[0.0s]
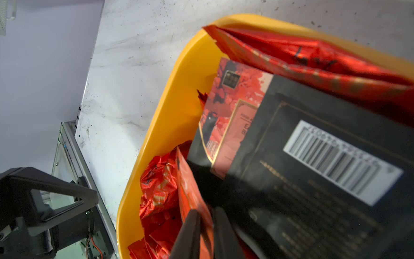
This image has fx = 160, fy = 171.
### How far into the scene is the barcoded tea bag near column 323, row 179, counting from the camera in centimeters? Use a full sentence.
The depth of the barcoded tea bag near column 323, row 179 is 7.2 cm.

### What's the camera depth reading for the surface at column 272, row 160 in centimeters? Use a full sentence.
The depth of the surface at column 272, row 160 is 8.5 cm.

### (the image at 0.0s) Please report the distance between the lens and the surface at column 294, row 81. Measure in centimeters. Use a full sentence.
In camera coordinates, the surface at column 294, row 81 has a depth of 7.8 cm.

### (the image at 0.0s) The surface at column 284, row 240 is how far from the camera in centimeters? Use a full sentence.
The camera is separated from the surface at column 284, row 240 by 8.4 cm.

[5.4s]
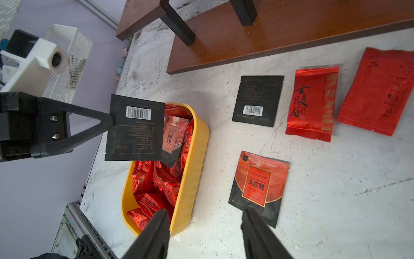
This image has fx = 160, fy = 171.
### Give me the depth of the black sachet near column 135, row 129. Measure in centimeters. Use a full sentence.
The photo places the black sachet near column 135, row 129 at a depth of 23.6 cm.

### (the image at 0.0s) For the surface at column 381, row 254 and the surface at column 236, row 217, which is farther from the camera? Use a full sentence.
Between the surface at column 381, row 254 and the surface at column 236, row 217, the object deeper in the scene is the surface at column 236, row 217.

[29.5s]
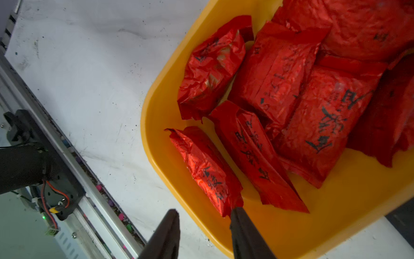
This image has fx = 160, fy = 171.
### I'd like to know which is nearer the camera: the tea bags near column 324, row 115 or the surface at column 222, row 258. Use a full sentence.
Of the tea bags near column 324, row 115 and the surface at column 222, row 258, nearest the camera position is the tea bags near column 324, row 115.

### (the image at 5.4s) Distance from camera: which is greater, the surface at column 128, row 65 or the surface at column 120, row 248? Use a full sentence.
Comparing the surface at column 120, row 248 and the surface at column 128, row 65, the more distant object is the surface at column 128, row 65.

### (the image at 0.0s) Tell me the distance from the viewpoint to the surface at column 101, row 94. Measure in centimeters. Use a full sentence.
The distance from the camera to the surface at column 101, row 94 is 34.4 cm.

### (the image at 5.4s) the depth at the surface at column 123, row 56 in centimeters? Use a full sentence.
The depth of the surface at column 123, row 56 is 73.0 cm.

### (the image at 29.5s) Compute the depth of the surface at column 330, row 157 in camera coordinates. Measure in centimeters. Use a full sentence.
Judging by eye, the surface at column 330, row 157 is 12.6 cm from the camera.

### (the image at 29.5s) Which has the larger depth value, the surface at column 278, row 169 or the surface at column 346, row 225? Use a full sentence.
Between the surface at column 278, row 169 and the surface at column 346, row 225, the one lying at greater depth is the surface at column 278, row 169.

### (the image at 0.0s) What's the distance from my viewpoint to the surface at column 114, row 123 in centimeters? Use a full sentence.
The estimated depth of the surface at column 114, row 123 from the camera is 31.3 cm.

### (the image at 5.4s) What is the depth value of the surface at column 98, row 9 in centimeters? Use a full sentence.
The surface at column 98, row 9 appears at a camera distance of 61.7 cm.

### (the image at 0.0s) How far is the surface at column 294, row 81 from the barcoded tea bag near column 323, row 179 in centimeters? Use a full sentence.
distance from the surface at column 294, row 81 to the barcoded tea bag near column 323, row 179 is roughly 4.4 cm

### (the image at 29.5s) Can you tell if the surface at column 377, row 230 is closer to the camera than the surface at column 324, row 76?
no

